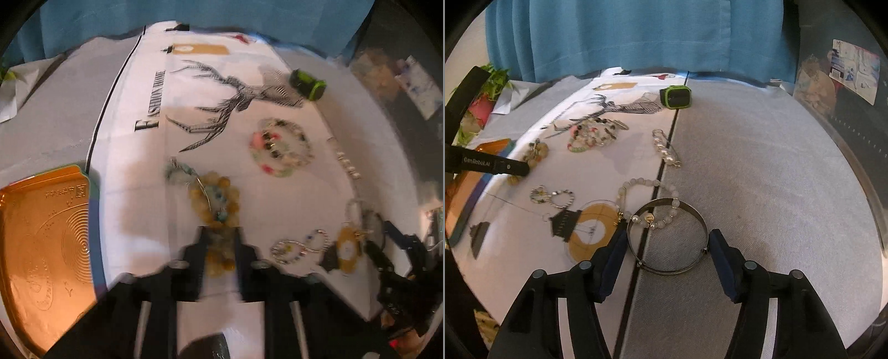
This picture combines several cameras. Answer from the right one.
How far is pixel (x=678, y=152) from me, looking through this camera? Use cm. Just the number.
18.8
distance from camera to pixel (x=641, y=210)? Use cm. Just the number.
13.9
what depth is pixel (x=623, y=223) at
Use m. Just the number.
0.132
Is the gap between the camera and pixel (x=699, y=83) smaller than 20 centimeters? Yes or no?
no
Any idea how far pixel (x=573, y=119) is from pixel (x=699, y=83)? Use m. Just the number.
0.309
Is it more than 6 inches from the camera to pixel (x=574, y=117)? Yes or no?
yes
